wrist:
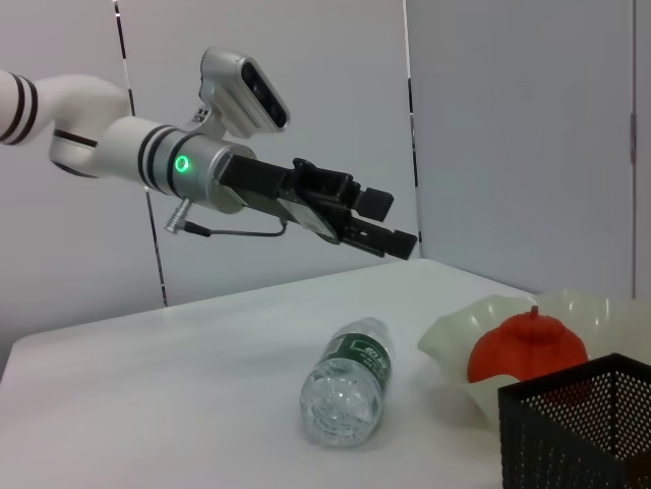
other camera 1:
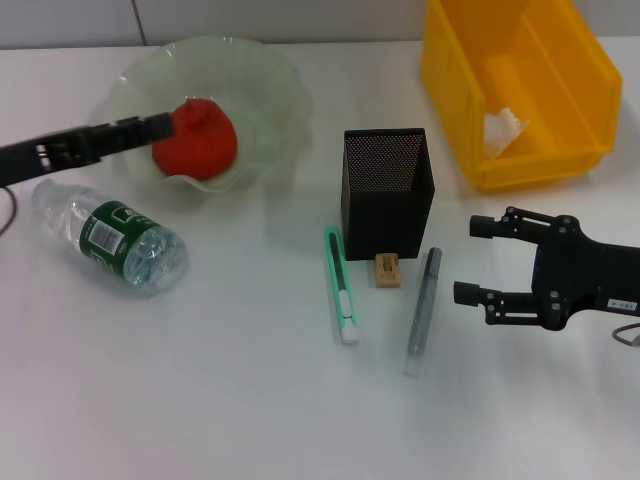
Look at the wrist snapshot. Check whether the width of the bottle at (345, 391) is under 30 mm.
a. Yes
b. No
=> b
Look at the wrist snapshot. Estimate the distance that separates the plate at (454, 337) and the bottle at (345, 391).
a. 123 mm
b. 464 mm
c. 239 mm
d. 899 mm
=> a
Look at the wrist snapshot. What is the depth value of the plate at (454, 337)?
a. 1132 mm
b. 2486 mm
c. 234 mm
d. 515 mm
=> d
